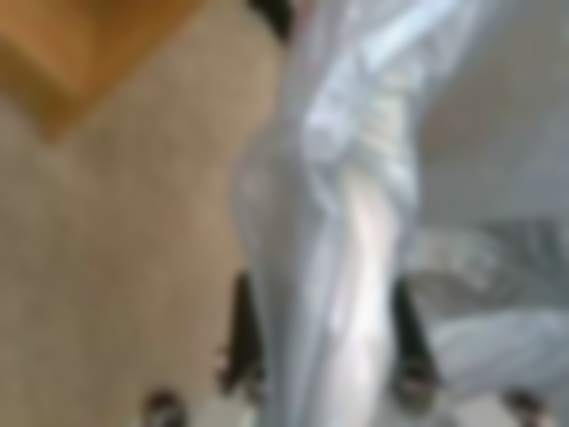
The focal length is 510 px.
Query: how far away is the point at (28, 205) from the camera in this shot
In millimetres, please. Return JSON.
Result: {"value_mm": 423}
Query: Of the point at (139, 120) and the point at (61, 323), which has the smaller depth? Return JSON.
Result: {"value": "point at (61, 323)"}
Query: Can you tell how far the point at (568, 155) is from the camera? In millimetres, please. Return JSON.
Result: {"value_mm": 176}
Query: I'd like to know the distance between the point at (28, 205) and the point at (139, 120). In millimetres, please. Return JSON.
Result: {"value_mm": 158}
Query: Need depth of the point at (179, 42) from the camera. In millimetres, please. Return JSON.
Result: {"value_mm": 634}
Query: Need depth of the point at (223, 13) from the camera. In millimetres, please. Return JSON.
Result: {"value_mm": 721}
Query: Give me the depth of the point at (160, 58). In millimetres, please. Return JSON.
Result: {"value_mm": 598}
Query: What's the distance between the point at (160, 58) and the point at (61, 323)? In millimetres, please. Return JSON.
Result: {"value_mm": 273}
